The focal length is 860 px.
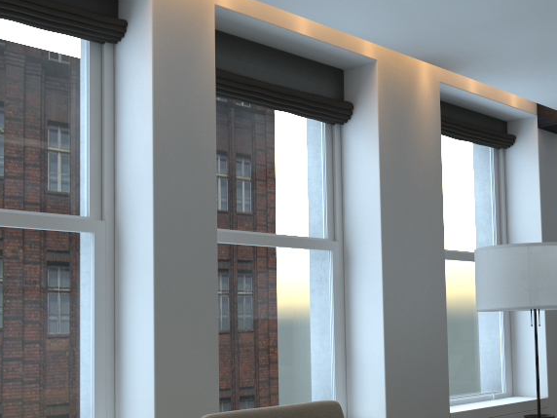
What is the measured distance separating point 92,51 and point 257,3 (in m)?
0.96

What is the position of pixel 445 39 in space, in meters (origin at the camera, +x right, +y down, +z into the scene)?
(1.01, -1.02, 5.21)

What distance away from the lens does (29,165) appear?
4.26 meters

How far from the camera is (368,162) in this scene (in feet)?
18.4

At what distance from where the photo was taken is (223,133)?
514 centimetres

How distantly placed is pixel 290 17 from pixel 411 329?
2.11 m

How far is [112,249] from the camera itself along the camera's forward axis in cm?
447

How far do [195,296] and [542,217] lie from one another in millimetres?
3679

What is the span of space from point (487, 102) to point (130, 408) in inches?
150

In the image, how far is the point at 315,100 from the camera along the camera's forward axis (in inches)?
216

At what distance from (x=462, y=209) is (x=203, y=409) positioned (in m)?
3.24

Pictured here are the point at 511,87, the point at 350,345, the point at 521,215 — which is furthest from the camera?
the point at 521,215

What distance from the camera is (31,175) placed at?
4262 mm

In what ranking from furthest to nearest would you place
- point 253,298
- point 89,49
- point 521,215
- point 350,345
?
point 521,215 > point 350,345 > point 253,298 > point 89,49

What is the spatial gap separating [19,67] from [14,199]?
633 mm

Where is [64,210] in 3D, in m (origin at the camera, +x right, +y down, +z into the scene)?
(-1.04, 0.01, 4.36)

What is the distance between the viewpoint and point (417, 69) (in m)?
5.93

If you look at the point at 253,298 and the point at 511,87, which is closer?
the point at 253,298

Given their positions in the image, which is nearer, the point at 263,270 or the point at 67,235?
the point at 67,235

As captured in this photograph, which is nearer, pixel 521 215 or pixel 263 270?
pixel 263 270

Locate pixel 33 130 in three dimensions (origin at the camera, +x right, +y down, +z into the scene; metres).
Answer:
(-1.16, -0.37, 4.30)

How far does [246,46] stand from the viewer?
5.23m

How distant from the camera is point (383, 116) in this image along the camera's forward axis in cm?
561
